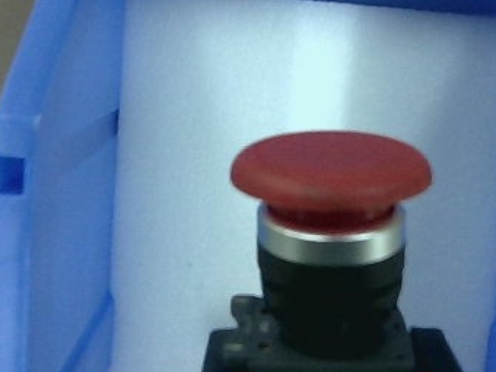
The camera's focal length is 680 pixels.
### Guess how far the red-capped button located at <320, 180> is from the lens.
Along the camera's viewing axis, the red-capped button located at <320, 180> is 139 millimeters out.

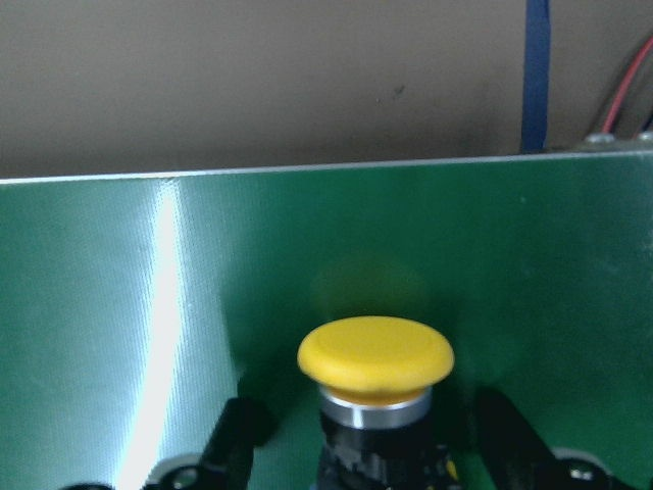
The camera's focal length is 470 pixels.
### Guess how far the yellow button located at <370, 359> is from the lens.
Along the camera's viewing axis, the yellow button located at <370, 359> is 111 millimeters out.

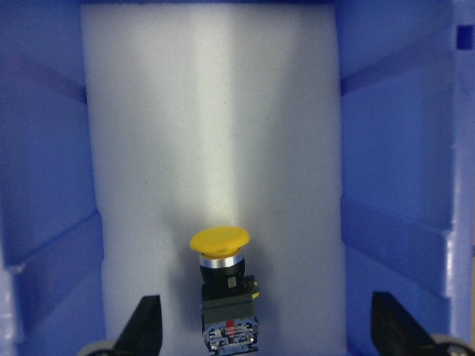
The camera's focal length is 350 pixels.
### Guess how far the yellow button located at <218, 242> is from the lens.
Along the camera's viewing axis, the yellow button located at <218, 242> is 216 millimeters out.

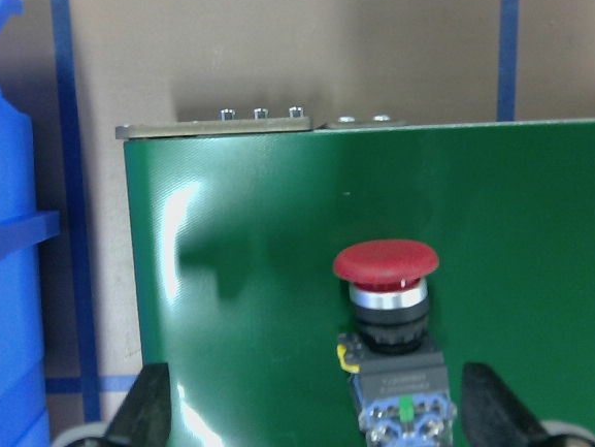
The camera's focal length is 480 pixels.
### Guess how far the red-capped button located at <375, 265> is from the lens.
Along the camera's viewing axis, the red-capped button located at <375, 265> is 193 millimeters out.

